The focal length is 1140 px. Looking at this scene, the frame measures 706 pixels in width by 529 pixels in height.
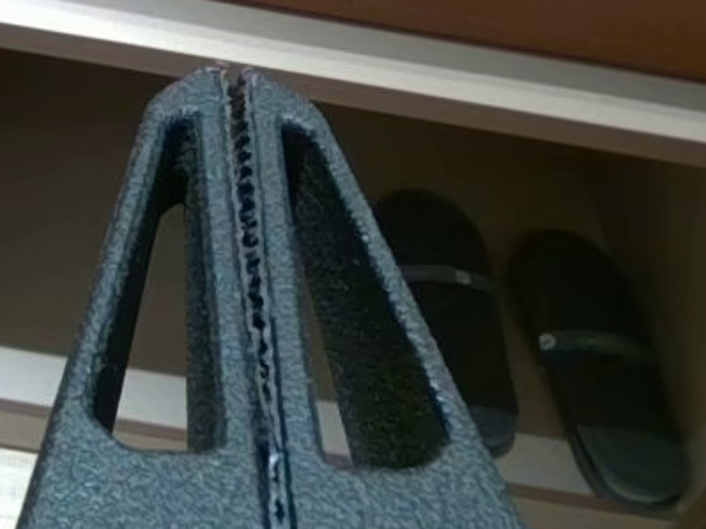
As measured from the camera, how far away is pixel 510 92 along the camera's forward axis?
682 millimetres

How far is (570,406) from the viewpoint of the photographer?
983 millimetres

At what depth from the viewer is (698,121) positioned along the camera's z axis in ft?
2.32

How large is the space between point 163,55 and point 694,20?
12.07 inches

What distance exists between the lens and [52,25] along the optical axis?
2.034 ft

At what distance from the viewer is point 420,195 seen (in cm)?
111.1

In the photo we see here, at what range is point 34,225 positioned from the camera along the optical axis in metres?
1.00

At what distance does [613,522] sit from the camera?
97.4 cm

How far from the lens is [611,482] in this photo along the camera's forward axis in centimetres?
94.9

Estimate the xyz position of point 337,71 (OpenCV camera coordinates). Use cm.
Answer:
(-1.2, -11.0, 65.6)

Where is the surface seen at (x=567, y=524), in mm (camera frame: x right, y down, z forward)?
(161, 205, 980)

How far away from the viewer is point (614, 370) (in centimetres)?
100.8

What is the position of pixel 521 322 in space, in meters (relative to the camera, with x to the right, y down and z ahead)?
(0.138, 0.049, 1.054)
